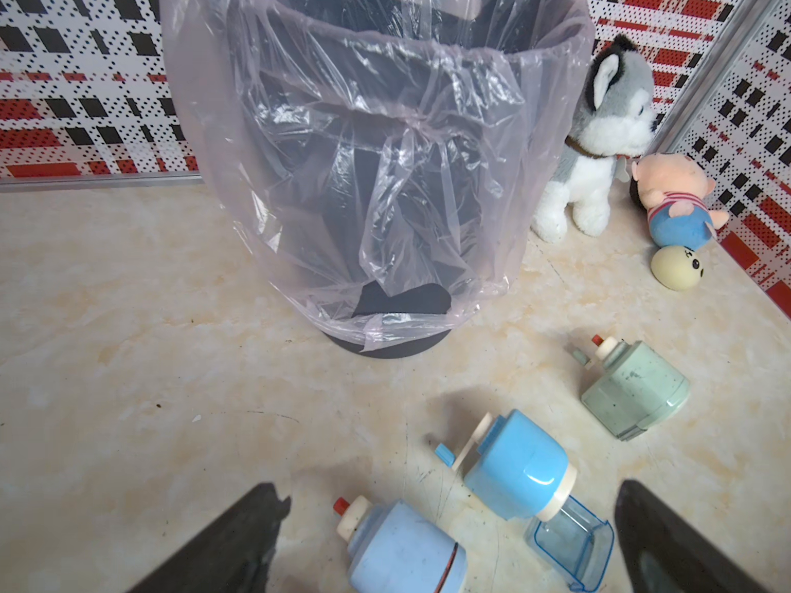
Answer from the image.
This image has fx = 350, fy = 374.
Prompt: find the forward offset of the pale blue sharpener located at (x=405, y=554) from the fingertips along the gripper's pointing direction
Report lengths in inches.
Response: about 2.4 inches

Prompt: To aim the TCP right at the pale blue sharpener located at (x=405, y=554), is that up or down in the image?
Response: down

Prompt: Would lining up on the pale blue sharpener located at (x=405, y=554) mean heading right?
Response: nope

